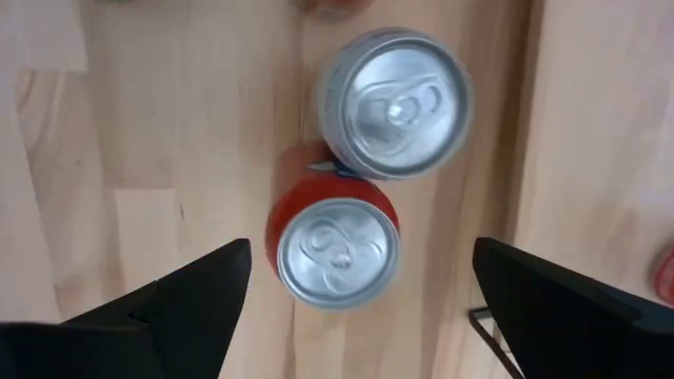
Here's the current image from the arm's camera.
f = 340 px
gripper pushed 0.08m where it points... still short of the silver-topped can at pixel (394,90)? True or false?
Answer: False
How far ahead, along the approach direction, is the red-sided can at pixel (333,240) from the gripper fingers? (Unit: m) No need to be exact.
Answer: Around 0.03m forward.
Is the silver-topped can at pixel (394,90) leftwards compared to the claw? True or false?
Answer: False
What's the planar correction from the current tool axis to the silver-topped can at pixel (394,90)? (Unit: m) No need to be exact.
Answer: It's 0.01m to the right and 0.05m up.
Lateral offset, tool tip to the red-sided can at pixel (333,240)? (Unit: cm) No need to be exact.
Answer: That's 1cm to the left.
